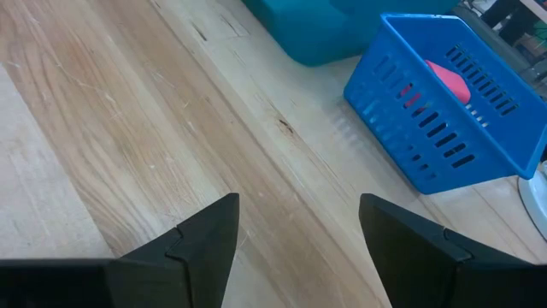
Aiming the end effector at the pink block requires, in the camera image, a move up.
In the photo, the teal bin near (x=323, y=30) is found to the right of the gripper.
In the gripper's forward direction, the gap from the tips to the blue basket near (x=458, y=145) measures 4 cm.
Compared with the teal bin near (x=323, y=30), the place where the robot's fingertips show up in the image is lower.
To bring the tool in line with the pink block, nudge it right.
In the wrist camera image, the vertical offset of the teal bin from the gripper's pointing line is 7 cm up.
